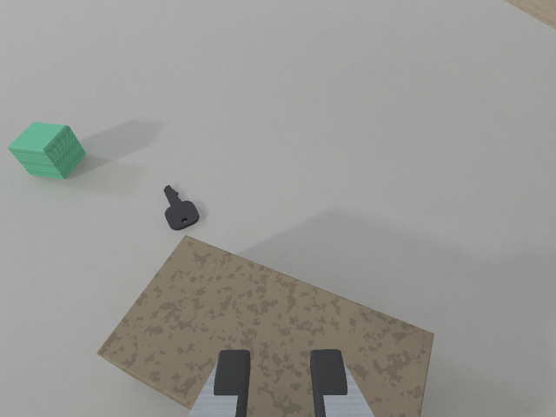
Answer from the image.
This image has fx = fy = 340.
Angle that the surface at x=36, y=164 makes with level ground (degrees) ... 90 degrees
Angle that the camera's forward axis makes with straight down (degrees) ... 39 degrees
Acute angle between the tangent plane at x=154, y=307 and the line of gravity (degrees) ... 90 degrees
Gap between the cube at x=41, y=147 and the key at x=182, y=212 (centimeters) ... 7.8 cm
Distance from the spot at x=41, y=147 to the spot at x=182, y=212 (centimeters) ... 10.8 cm
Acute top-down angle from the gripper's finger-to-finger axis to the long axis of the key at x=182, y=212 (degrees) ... 61 degrees
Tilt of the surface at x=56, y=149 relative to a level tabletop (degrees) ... 90 degrees
